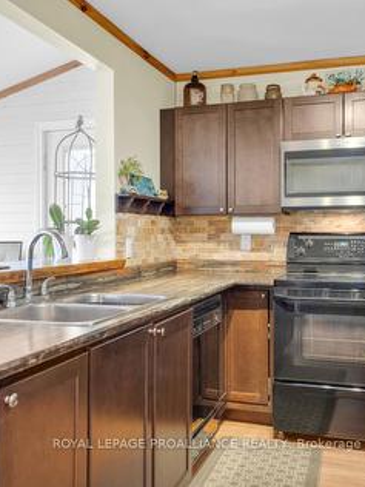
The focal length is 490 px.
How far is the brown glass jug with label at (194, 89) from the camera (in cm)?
371.1
